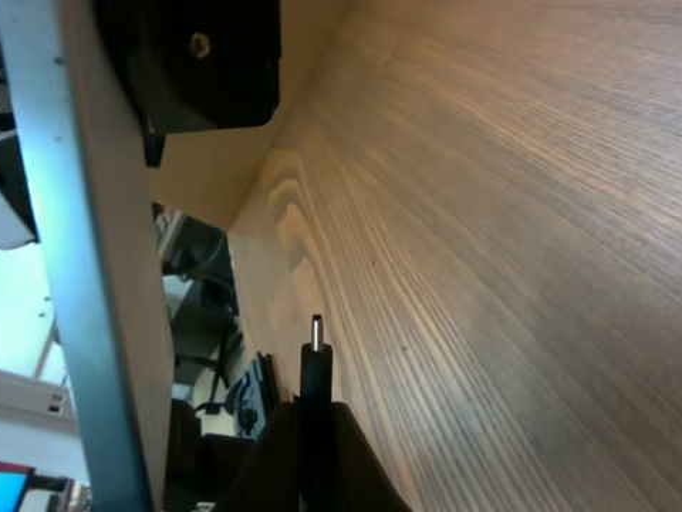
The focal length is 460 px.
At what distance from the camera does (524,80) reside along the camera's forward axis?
0.358 meters

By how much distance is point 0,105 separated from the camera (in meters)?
0.138

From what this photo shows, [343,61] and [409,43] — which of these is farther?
[343,61]

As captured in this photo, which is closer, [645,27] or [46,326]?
[645,27]

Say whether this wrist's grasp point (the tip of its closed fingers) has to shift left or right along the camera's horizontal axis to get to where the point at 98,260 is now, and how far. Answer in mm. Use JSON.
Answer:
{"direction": "left", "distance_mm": 25}

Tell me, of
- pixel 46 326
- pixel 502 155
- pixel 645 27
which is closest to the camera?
pixel 645 27

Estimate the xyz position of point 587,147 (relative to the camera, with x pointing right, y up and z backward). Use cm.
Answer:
(15.4, 6.8, -29.5)

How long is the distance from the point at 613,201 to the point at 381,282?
8.12 inches

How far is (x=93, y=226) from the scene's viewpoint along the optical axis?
0.186 ft

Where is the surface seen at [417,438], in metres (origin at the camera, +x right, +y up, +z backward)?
(0.055, -0.132, -0.336)

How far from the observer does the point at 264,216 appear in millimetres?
749

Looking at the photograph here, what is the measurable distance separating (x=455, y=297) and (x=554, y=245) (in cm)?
8.2

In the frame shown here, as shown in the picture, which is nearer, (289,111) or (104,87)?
(104,87)

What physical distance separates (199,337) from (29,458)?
2.242 meters

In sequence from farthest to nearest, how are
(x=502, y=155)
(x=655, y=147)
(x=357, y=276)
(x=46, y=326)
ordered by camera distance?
(x=46, y=326), (x=357, y=276), (x=502, y=155), (x=655, y=147)

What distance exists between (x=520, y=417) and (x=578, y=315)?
0.224ft

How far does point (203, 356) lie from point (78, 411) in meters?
2.636

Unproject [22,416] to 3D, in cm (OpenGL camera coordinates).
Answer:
(-23.2, -11.6, -32.0)

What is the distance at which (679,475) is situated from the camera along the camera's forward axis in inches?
8.14

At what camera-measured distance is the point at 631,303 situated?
245 mm

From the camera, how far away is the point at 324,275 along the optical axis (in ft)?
1.722

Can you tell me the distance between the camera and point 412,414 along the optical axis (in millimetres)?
347

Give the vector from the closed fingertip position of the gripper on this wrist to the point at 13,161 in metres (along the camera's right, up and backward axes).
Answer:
(-0.147, 0.079, -0.109)

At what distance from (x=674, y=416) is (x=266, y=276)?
523 mm

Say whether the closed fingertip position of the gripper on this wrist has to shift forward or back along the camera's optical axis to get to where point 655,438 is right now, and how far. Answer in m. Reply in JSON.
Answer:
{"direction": "forward", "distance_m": 0.124}

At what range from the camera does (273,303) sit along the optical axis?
619 mm

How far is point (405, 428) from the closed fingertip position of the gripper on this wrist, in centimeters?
27.6
